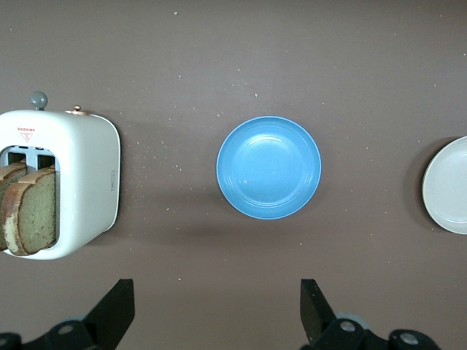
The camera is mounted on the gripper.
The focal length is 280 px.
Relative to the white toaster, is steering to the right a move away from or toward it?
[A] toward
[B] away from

[B]

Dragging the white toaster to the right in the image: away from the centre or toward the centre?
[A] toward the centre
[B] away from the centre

[A]

